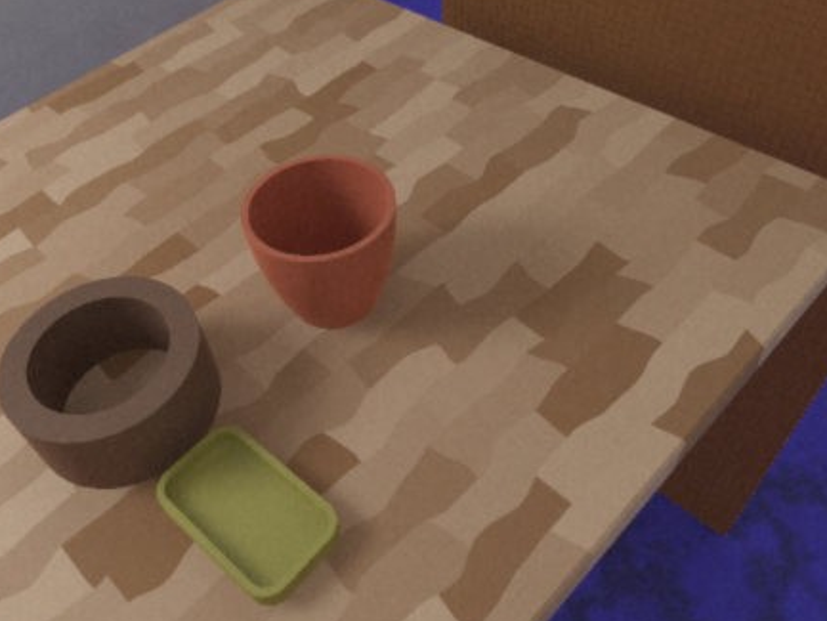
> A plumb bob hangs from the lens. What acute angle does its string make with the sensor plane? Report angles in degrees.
50
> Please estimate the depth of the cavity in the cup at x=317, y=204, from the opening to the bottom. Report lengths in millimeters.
73
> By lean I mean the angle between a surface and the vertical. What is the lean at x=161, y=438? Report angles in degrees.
0
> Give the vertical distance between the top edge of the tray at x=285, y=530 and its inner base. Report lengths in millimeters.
8
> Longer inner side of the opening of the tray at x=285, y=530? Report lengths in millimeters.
81
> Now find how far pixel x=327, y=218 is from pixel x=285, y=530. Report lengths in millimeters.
188
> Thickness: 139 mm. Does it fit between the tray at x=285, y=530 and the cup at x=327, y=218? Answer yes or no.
no
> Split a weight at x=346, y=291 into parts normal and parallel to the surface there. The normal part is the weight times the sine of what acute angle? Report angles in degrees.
10
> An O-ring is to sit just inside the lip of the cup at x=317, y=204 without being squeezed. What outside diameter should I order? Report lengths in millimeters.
77
